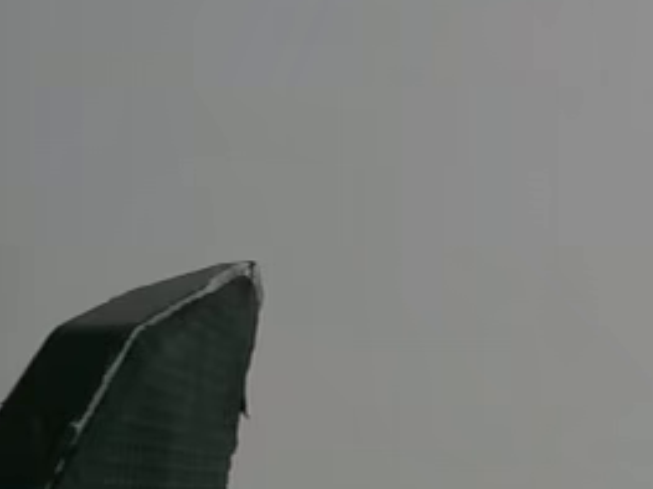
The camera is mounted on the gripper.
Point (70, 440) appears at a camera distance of 0.069 meters.
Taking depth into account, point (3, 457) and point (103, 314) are 0.018 meters apart.
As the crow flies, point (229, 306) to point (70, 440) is 0.032 meters.
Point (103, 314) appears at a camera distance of 0.084 meters.
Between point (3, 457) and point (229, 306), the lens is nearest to point (3, 457).
